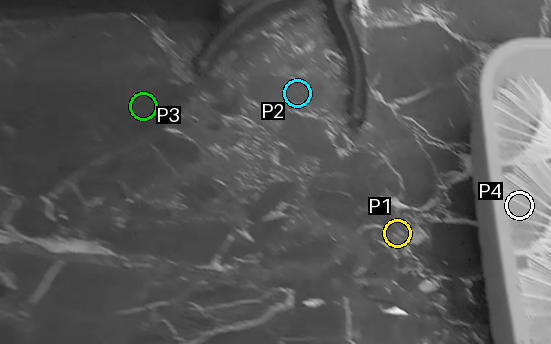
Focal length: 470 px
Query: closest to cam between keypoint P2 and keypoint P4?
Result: keypoint P4
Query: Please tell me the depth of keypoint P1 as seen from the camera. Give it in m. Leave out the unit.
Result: 0.308
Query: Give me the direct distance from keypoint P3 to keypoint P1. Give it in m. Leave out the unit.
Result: 0.179
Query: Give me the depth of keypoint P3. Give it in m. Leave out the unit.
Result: 0.337
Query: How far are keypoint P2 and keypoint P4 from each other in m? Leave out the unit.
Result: 0.172
